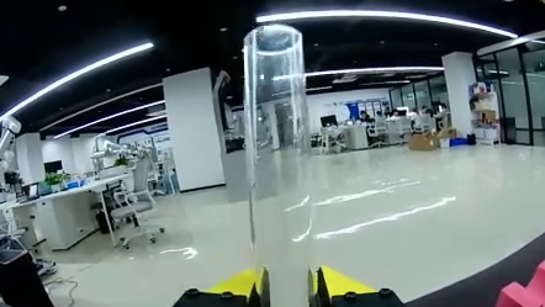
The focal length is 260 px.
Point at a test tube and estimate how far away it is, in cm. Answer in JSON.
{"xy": [276, 104], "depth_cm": 8.6}
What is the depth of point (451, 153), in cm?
470.3
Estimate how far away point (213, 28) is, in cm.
332.6
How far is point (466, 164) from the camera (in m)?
3.760
